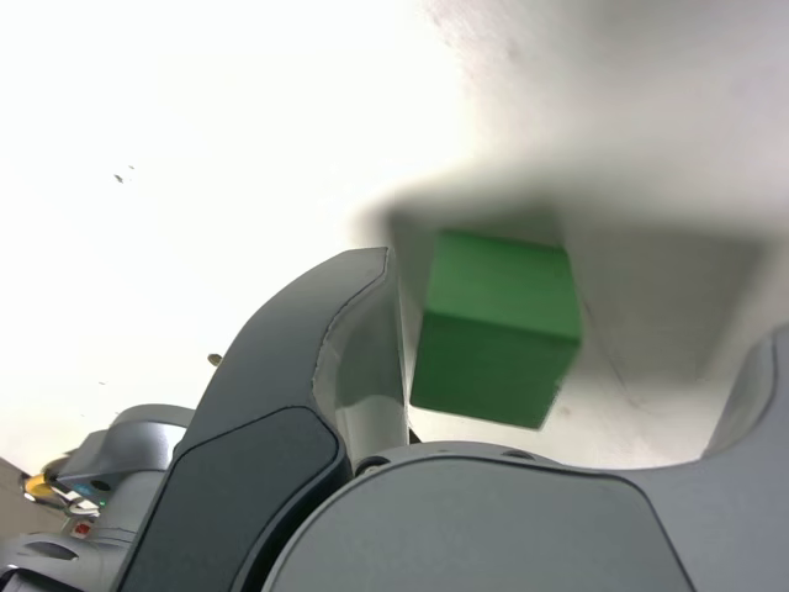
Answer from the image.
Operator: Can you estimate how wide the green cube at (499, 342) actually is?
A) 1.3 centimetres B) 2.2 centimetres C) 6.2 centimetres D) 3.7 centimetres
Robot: D
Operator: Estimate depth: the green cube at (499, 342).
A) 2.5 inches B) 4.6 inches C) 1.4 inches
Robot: B
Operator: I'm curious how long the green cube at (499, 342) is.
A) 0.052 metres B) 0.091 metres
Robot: A
